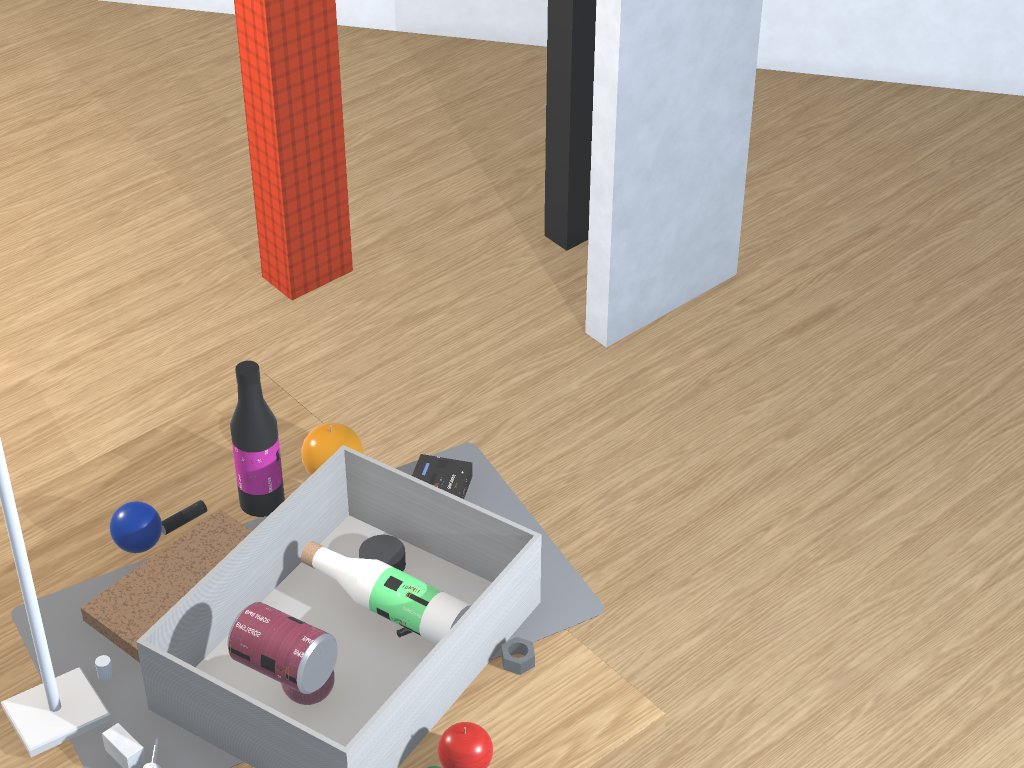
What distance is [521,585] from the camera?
2378 millimetres

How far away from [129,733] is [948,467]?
1781 millimetres

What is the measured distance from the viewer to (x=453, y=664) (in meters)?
2.284

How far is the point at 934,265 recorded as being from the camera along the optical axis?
4.003m

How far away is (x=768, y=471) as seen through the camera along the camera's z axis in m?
3.530

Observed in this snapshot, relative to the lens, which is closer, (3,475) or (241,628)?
(3,475)

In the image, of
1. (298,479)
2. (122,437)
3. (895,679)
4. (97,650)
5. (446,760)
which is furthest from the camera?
(122,437)

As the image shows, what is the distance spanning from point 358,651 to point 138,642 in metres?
0.284

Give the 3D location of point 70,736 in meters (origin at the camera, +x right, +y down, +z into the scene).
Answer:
(-0.517, 0.413, 2.279)

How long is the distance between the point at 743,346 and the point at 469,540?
1468mm

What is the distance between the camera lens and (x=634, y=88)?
344.3 centimetres

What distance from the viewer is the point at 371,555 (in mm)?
2474

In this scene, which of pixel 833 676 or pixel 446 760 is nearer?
pixel 446 760

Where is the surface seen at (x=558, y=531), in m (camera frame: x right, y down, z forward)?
(0.081, 0.259, 3.412)

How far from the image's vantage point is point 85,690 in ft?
7.615

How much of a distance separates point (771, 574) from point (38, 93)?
85.55 inches

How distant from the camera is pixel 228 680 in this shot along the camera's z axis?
2.349 meters
